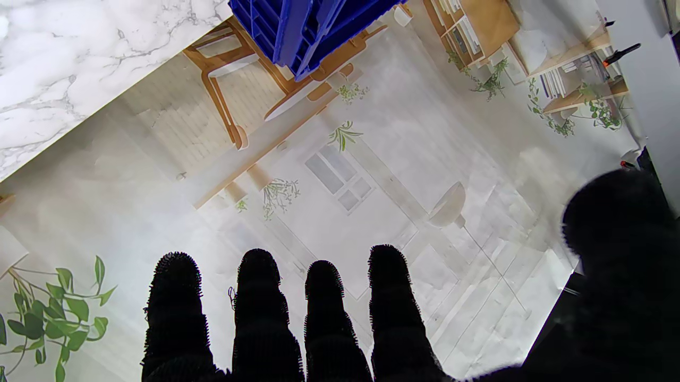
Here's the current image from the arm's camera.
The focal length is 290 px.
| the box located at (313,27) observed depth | 19.1 cm |
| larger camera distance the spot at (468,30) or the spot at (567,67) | The spot at (567,67) |
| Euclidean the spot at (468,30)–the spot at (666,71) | 155.4 cm |
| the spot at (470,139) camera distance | 79.7 cm |
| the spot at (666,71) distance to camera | 150.6 cm |
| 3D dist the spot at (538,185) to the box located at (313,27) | 90.9 cm |
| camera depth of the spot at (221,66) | 57.2 cm |
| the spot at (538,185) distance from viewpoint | 85.0 cm |
